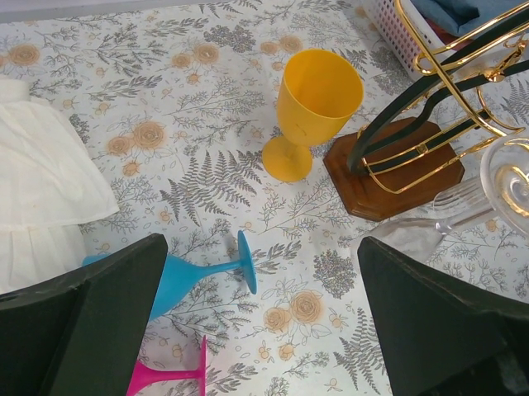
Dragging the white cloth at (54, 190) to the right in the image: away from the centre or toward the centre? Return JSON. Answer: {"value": "toward the centre"}
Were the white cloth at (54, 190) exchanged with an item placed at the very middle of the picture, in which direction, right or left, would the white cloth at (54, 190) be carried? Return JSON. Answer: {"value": "right"}
